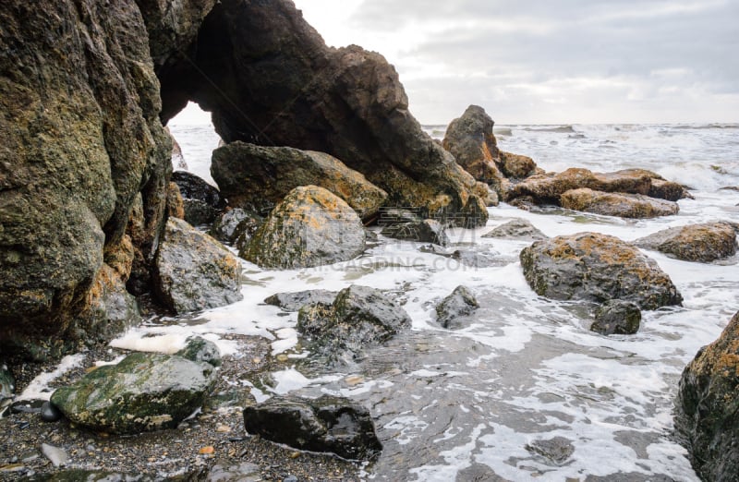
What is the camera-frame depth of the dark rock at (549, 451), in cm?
274.8
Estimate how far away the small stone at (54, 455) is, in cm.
245.9
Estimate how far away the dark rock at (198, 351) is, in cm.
362.3
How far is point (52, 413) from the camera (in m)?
2.750
